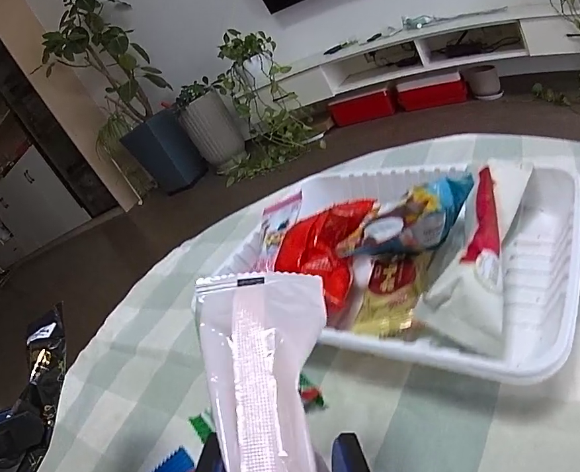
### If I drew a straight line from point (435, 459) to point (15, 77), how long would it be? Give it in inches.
139.2 inches

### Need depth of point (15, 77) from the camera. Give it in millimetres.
That's 2512 millimetres.

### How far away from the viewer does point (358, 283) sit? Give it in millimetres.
It's roughly 283 millimetres from the lens.

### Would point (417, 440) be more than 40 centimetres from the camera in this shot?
No.

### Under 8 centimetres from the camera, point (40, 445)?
No.

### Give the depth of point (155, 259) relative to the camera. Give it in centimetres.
Depth: 191.6 centimetres.

